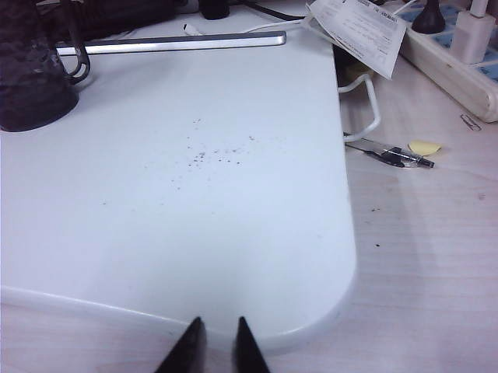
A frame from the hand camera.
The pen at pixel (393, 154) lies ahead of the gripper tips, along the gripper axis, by 214 mm.
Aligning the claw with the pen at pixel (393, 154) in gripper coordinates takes 125 mm right and 55 mm down.
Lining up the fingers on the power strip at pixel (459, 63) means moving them 206 mm right and 1 mm up.
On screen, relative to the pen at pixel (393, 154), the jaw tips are lower.
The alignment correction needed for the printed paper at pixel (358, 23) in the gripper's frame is 114 mm right and 30 mm up.
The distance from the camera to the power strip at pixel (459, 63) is 351 mm.
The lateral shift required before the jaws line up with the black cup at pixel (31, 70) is 172 mm left.
